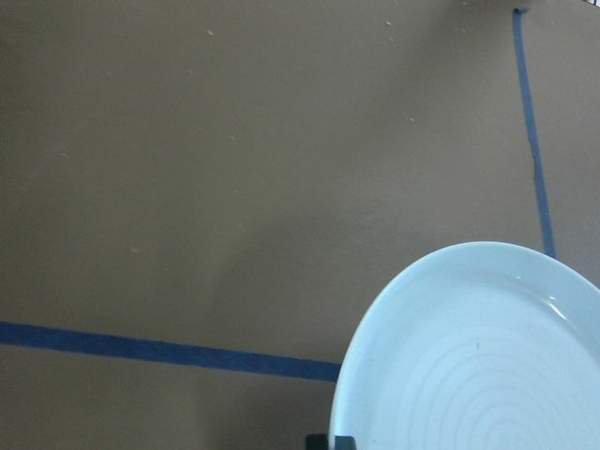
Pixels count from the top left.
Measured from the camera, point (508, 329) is 8.3 inches away.
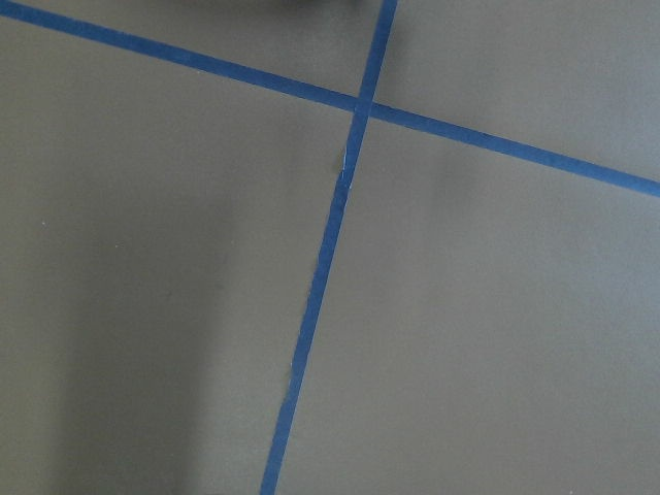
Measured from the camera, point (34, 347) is 11.8 inches away.
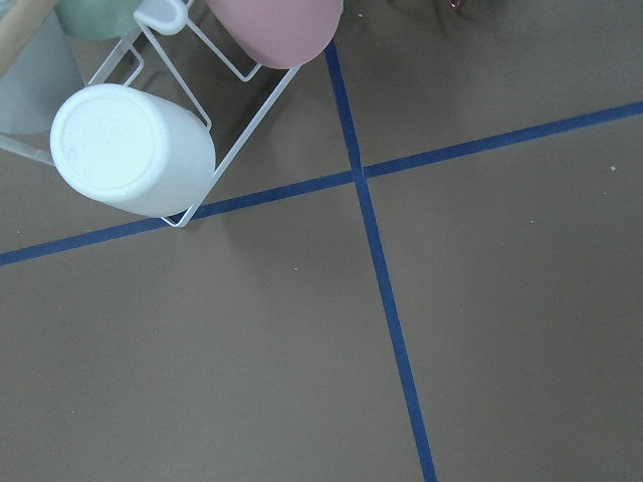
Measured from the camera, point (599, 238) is 14.7 inches away.
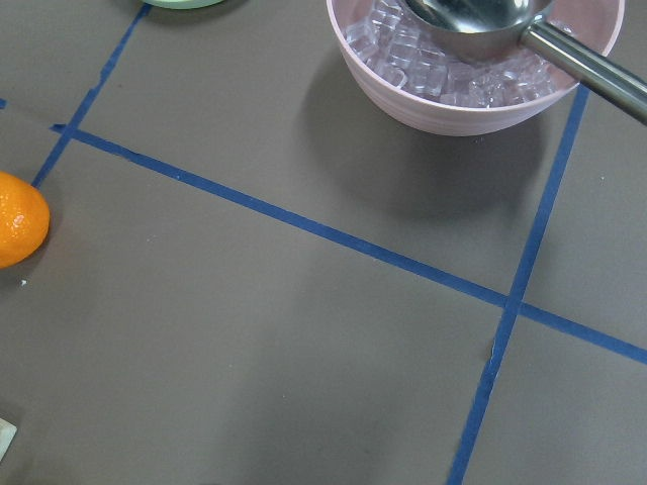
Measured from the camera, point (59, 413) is 13.8 inches away.
